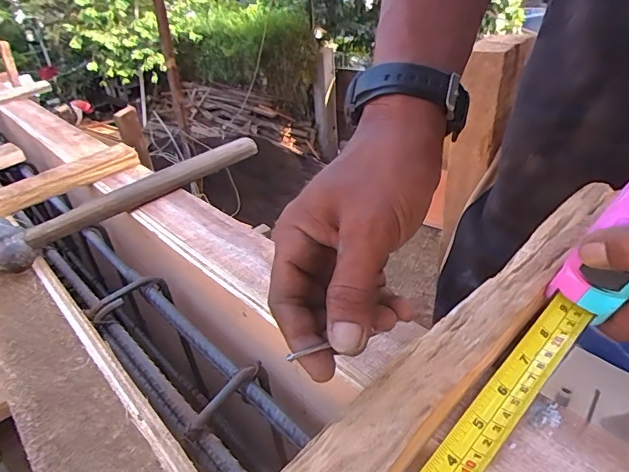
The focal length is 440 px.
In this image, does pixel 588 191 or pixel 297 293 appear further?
pixel 588 191

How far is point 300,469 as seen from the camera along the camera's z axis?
0.21m

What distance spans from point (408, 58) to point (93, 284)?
2.144 feet

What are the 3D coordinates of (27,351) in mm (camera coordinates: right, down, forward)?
(-209, 84, 305)

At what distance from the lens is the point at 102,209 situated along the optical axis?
0.43m

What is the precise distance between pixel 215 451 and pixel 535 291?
0.746ft

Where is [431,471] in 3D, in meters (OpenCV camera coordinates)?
(0.057, 0.115, 0.223)

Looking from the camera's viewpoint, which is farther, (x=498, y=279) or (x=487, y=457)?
(x=498, y=279)

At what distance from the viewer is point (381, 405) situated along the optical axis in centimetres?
23.3

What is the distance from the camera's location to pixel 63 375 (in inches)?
11.20

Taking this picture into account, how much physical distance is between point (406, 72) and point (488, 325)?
0.15 m

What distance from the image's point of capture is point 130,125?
1.32 metres

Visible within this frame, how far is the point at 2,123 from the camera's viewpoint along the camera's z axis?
943mm

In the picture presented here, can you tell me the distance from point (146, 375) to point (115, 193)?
0.20m

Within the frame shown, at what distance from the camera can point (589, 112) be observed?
0.39m

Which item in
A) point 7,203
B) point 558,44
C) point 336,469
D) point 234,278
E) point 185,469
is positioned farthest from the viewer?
point 7,203

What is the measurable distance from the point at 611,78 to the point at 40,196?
1.887ft

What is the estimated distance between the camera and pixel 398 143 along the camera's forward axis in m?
0.22

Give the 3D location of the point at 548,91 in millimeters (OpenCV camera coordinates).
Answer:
(201, -125, 402)

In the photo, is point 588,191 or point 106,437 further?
point 588,191

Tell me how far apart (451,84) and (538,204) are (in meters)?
0.25

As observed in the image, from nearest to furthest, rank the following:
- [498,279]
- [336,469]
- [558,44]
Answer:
[336,469] → [498,279] → [558,44]

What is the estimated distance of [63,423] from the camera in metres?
0.26
